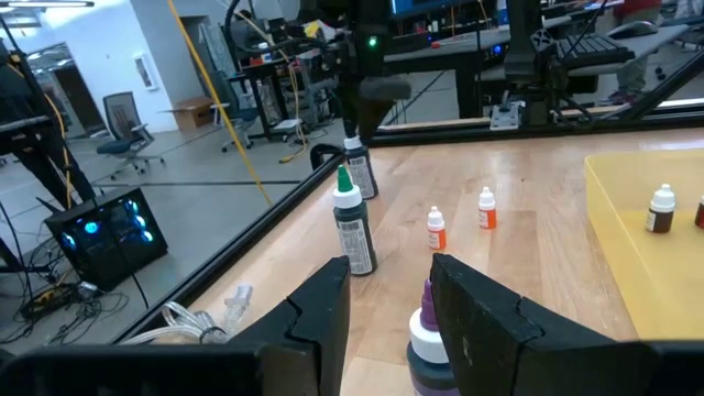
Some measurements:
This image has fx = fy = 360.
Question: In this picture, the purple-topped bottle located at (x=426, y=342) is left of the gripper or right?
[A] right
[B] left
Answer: [A] right

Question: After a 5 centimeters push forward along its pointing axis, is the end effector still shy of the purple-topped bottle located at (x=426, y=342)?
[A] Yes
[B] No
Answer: [A] Yes

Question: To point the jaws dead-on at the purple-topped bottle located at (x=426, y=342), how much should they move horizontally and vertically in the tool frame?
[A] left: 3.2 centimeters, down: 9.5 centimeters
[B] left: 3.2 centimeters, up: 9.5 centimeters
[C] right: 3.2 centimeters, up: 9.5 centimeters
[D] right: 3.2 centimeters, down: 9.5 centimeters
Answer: [D] right: 3.2 centimeters, down: 9.5 centimeters

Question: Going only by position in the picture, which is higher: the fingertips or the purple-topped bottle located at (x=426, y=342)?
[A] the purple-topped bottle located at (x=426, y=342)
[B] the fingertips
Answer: [B] the fingertips

